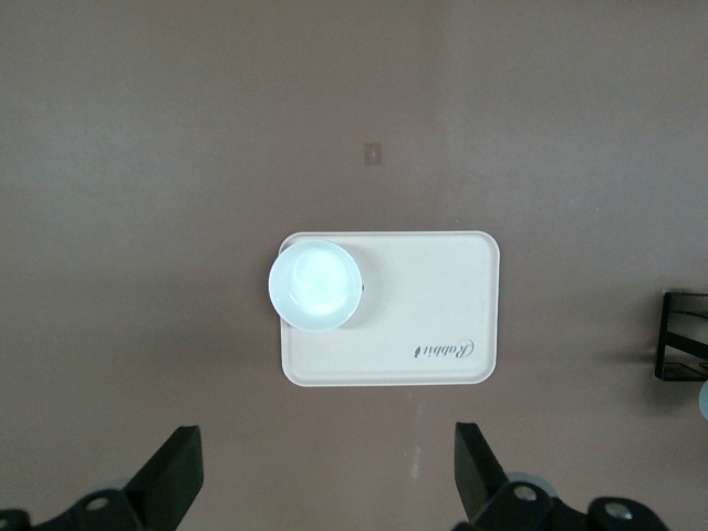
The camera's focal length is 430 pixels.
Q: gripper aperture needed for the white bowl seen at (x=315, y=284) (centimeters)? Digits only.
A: 12.0
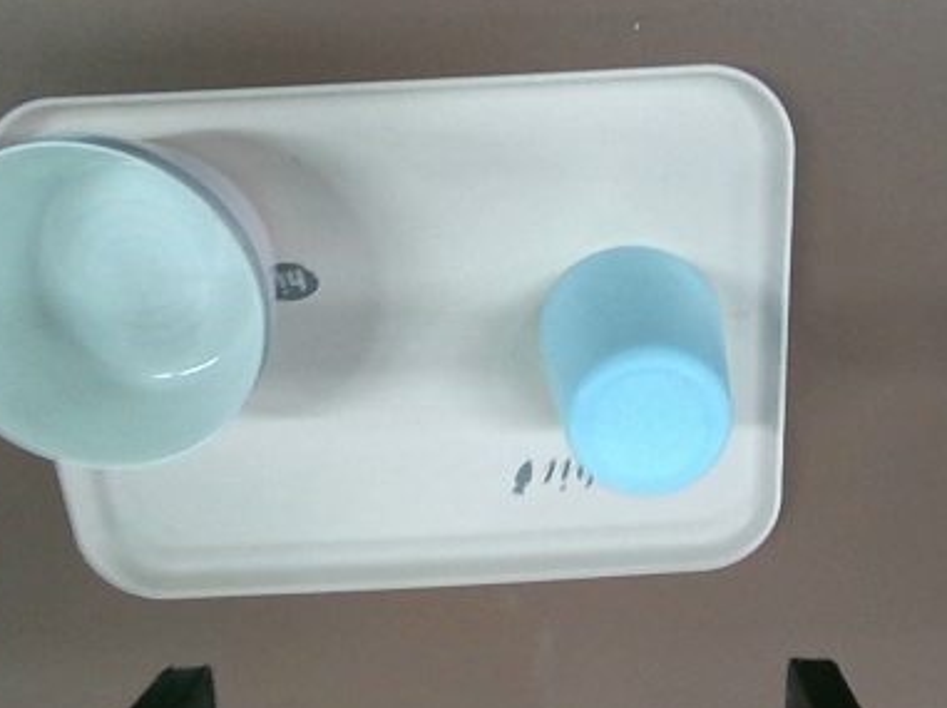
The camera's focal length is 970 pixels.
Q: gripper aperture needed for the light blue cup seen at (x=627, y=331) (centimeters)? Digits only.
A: 6.1
